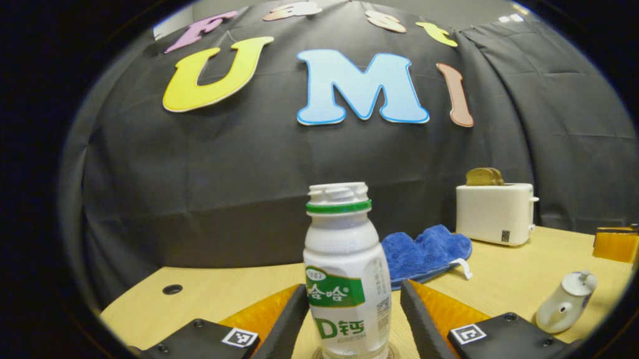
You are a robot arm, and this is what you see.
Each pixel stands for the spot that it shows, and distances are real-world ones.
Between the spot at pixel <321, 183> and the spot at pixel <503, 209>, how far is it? 44.9 centimetres
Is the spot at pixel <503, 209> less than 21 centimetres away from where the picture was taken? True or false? False
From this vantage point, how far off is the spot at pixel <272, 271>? 41.5 centimetres
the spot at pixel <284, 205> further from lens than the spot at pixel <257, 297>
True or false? True
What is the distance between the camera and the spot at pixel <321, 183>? 46.2 centimetres
